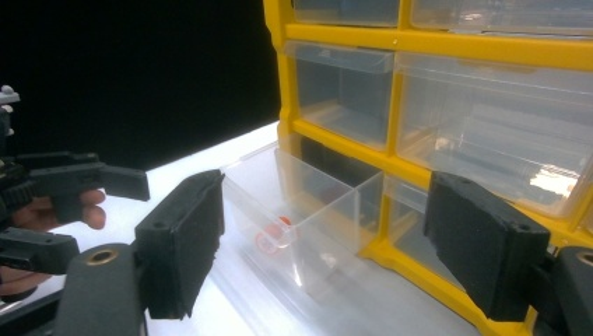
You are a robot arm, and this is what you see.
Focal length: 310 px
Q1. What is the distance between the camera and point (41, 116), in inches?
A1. 16.1 inches

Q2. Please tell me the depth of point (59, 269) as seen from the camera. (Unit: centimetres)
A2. 17.1 centimetres

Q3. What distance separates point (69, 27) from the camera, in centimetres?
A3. 39.6 centimetres

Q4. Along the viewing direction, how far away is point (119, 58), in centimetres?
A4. 44.0 centimetres

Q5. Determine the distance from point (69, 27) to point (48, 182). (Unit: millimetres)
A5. 278 millimetres

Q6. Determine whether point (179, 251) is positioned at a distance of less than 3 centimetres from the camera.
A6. no

